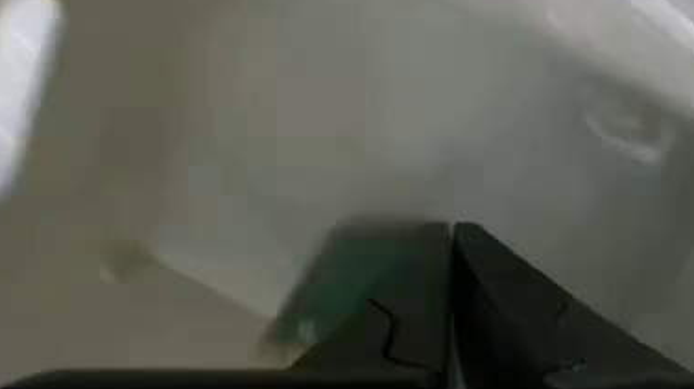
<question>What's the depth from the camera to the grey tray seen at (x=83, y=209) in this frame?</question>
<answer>Approximately 22.0cm.</answer>
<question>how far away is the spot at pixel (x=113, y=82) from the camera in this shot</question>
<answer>Somewhere near 20.0cm.</answer>
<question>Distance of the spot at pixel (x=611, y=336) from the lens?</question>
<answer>Looks like 6.4cm.</answer>
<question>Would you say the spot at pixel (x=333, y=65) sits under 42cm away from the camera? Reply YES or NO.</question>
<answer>YES</answer>
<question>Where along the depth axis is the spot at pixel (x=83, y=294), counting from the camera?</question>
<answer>23.1cm.</answer>
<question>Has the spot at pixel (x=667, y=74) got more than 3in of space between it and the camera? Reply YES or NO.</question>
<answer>YES</answer>
